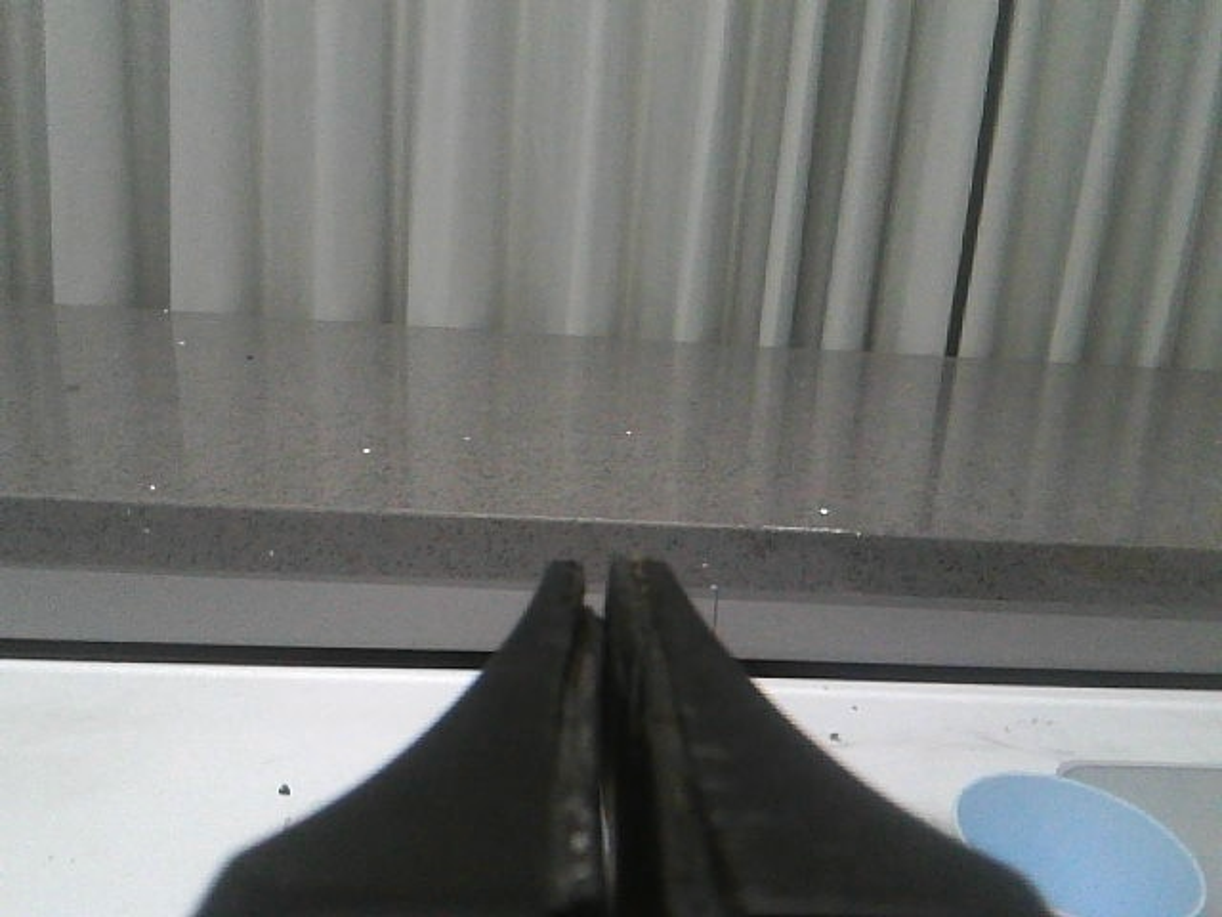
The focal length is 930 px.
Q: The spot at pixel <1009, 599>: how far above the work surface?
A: Approximately 5.7cm.
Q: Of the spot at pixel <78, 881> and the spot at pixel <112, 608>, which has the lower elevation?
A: The spot at pixel <78, 881>.
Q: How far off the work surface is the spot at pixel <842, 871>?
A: Approximately 24.1cm.
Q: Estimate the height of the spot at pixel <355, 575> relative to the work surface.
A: Approximately 5.5cm.
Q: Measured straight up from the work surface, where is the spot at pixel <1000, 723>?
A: Approximately 0.0cm.
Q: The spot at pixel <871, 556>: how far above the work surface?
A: Approximately 8.2cm.
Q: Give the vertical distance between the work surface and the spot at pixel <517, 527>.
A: Approximately 8.9cm.
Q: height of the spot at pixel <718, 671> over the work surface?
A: Approximately 23.6cm.
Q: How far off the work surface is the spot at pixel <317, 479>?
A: Approximately 9.6cm.
